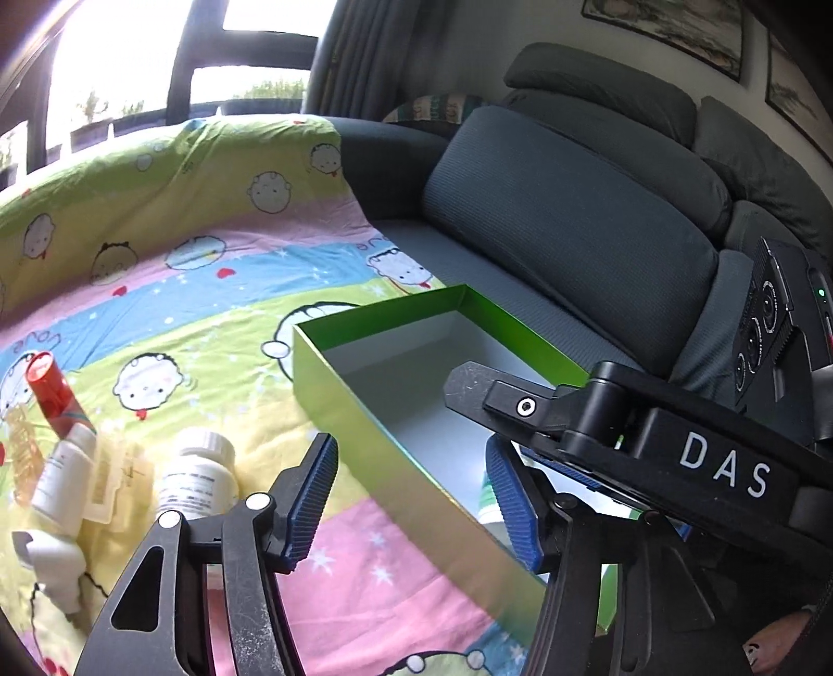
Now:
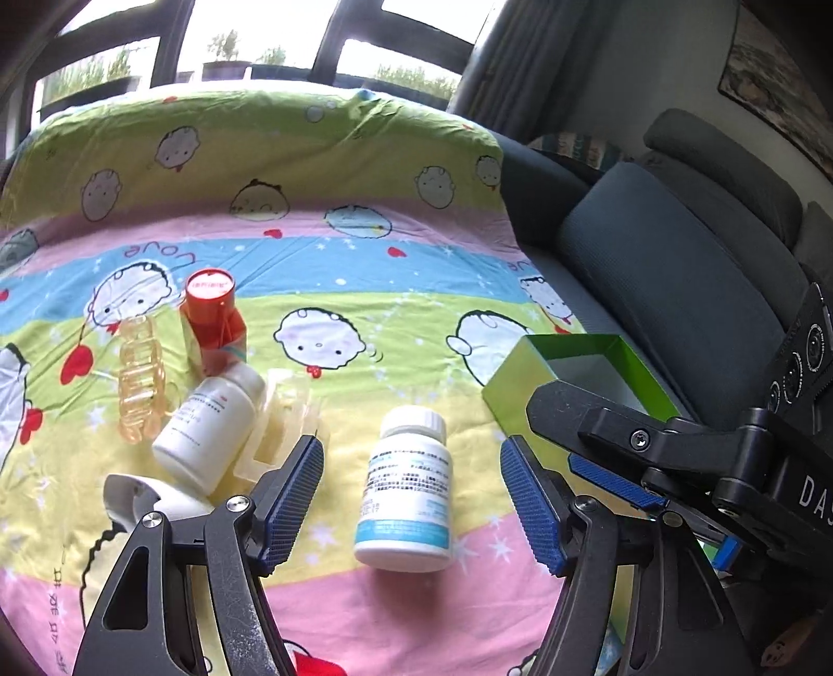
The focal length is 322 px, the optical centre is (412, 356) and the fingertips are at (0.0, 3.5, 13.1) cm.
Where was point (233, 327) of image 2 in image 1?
[63, 396]
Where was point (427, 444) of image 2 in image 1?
[191, 464]
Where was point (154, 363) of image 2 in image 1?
[29, 441]
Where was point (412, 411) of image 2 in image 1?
[189, 434]
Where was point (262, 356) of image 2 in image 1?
[105, 412]
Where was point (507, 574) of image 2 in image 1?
[331, 586]
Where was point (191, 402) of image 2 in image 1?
[46, 465]
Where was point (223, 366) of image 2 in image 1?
[68, 430]
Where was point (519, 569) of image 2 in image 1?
[347, 580]
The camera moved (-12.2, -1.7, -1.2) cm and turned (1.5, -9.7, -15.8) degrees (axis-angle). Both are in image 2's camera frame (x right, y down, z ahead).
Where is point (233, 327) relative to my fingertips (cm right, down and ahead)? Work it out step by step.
In image 1: (63, 396)
Lens distortion: too large to triangulate
Estimated depth ≈ 18.4 cm
Right of the camera ≈ -11.6 cm
Down from the camera ≈ -1.8 cm
Offset = (right, down, depth) − fingertips = (-11.6, -1.8, 18.4) − (0.0, 3.5, 13.1) = (-11.6, -5.3, 5.3) cm
Would closing now pinch that exact spot? no
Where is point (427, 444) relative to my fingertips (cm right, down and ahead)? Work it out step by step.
In image 1: (191, 464)
Lens distortion: too large to triangulate
Estimated depth ≈ 17.5 cm
Right of the camera ≈ 0.8 cm
Down from the camera ≈ 5.0 cm
Offset = (right, down, depth) − fingertips = (0.8, 5.0, 17.5) − (0.0, 3.5, 13.1) = (0.8, 1.5, 4.4) cm
Would closing now pinch that exact spot? no
